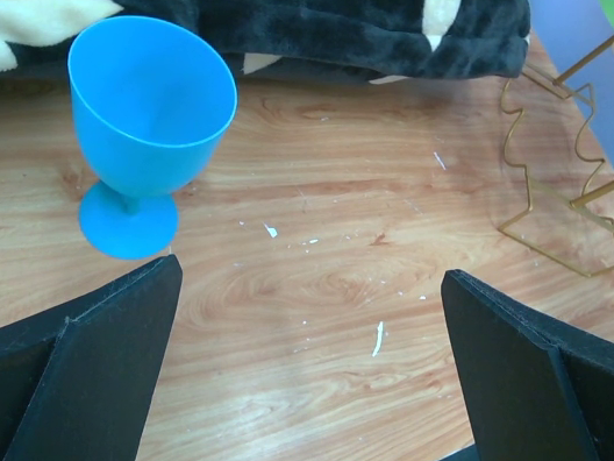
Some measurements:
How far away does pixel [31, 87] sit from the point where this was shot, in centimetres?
Approximately 37.7 centimeters.
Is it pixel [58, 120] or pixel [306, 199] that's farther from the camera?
Pixel [306, 199] is deeper.
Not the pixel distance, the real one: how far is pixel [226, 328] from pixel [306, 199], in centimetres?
About 15.1 centimeters apart.
